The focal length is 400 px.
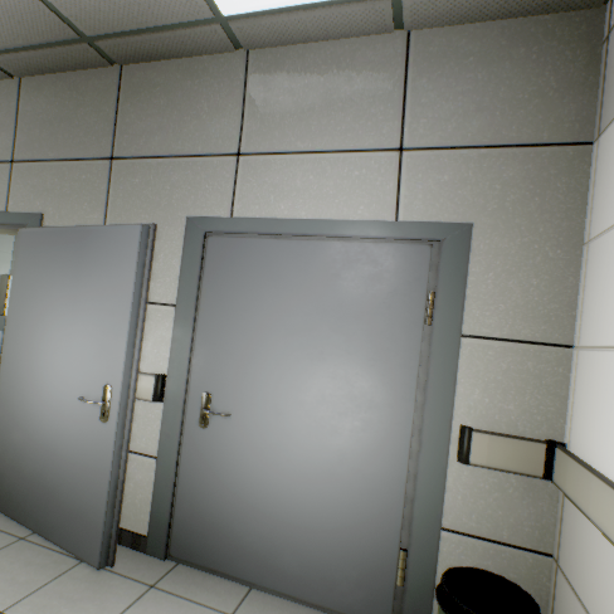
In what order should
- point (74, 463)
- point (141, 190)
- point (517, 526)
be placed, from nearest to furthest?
point (517, 526) → point (74, 463) → point (141, 190)

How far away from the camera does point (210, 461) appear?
7.97ft

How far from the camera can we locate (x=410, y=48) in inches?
92.6

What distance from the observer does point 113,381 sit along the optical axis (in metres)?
2.32

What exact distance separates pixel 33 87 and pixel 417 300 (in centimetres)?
337

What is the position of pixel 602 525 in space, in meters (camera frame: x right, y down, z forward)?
(0.99, 0.74, 1.37)

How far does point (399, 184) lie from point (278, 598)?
2445 mm

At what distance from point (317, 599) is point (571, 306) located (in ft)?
6.69

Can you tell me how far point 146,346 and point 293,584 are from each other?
1.70m

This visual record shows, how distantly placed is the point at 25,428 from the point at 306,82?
2.92 m

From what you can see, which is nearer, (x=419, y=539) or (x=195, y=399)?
(x=419, y=539)

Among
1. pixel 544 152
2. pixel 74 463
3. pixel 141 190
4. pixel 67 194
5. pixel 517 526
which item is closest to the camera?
pixel 517 526

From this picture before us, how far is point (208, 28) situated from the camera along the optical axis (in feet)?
8.15

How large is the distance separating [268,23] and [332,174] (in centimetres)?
95

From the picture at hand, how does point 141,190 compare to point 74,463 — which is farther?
point 141,190

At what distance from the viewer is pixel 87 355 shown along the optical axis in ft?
8.03

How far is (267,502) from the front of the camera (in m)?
2.31

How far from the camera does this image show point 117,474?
229 centimetres

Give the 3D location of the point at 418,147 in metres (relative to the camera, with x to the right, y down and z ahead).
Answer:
(0.61, -0.88, 2.29)

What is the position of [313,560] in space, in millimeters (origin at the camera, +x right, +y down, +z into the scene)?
(36, 1419, 2201)

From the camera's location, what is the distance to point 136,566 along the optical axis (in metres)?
2.34

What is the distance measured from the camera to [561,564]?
5.93ft
